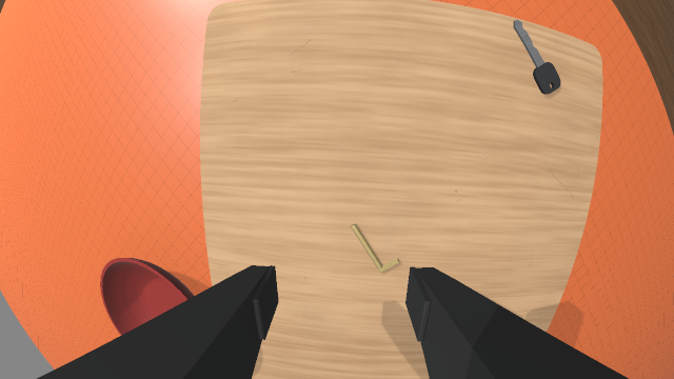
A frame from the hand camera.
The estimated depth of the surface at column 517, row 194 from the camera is 0.157m.
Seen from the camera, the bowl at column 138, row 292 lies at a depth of 0.202m.
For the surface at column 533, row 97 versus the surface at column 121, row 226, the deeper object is the surface at column 121, row 226.
